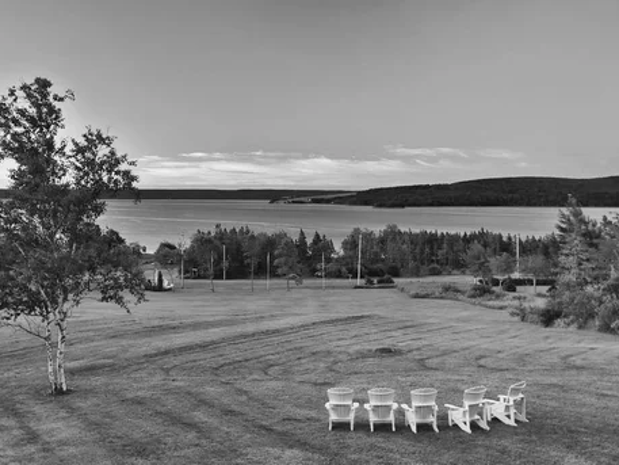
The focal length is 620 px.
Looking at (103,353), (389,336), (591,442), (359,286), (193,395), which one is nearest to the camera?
(591,442)

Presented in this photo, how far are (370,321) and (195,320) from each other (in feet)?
36.8

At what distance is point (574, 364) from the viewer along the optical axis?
25848 millimetres

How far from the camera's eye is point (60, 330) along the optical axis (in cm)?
2075

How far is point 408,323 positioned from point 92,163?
985 inches

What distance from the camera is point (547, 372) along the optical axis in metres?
24.0

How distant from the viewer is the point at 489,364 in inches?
1036

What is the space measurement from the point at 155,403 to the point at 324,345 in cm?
1366

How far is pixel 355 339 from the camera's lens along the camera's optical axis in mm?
33149

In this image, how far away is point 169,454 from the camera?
13975 mm

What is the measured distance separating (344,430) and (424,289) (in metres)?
54.0

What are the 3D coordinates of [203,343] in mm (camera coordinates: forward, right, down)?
(30593, -5215, 5479)

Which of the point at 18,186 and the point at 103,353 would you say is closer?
the point at 18,186

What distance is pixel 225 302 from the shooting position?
55.3 metres

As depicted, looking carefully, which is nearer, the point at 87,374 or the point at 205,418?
the point at 205,418

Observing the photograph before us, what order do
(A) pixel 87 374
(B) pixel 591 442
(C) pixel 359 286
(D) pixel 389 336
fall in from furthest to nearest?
1. (C) pixel 359 286
2. (D) pixel 389 336
3. (A) pixel 87 374
4. (B) pixel 591 442

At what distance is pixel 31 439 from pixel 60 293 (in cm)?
590

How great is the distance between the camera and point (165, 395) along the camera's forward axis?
1975 centimetres

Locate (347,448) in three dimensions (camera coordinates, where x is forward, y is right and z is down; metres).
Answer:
(14.27, 0.86, 4.92)

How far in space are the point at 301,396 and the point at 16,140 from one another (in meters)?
12.2

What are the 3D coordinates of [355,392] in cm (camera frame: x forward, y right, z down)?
(2013, 148, 515)

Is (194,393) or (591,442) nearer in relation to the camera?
(591,442)

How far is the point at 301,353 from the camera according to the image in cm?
2895
